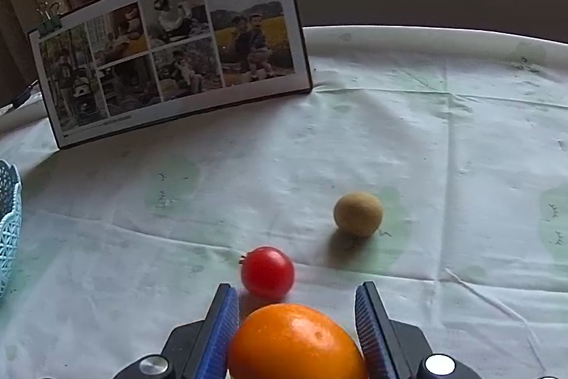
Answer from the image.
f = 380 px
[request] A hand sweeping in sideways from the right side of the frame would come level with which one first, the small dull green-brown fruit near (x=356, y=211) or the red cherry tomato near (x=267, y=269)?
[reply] the small dull green-brown fruit
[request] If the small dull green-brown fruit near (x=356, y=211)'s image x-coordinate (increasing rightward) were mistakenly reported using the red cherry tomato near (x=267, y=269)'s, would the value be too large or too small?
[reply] too small
